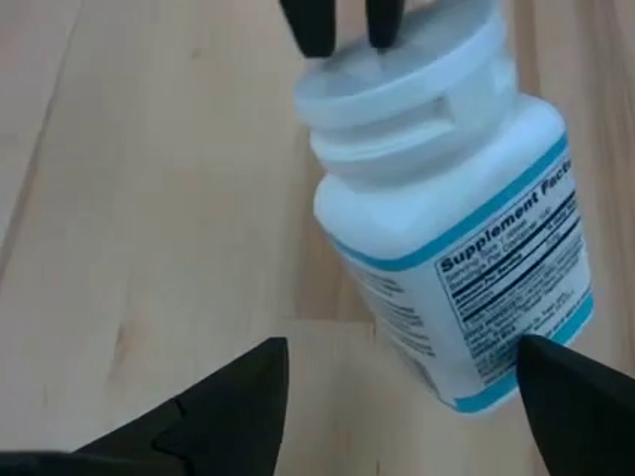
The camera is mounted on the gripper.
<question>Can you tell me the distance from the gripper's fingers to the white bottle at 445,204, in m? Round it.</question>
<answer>0.04 meters.</answer>
